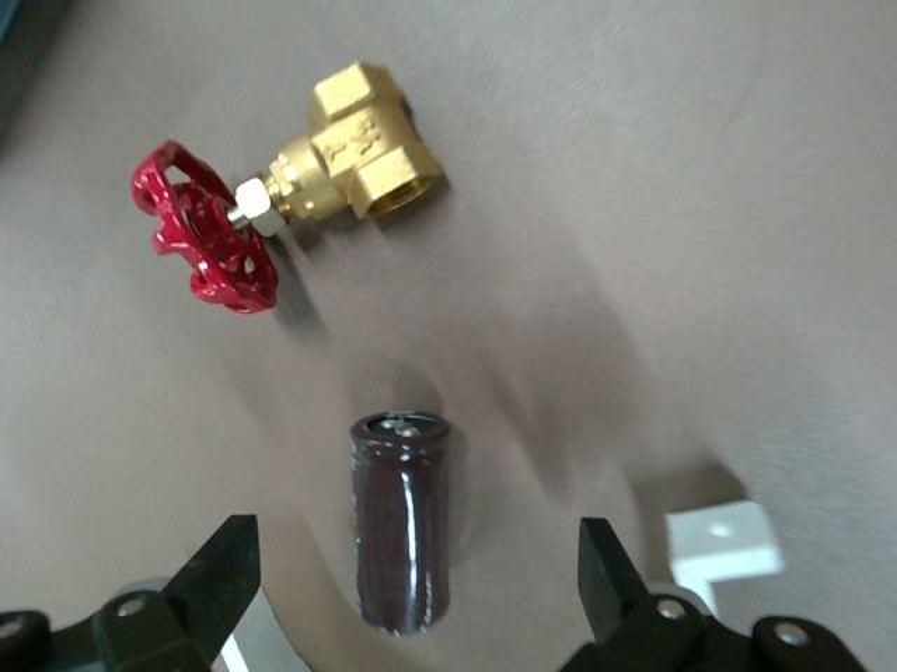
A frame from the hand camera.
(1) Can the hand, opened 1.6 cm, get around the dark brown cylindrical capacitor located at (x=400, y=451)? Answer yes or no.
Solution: no
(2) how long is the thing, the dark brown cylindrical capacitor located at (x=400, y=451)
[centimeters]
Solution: 6.6 cm
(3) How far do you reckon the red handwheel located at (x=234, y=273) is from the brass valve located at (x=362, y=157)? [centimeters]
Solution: 4.7 cm
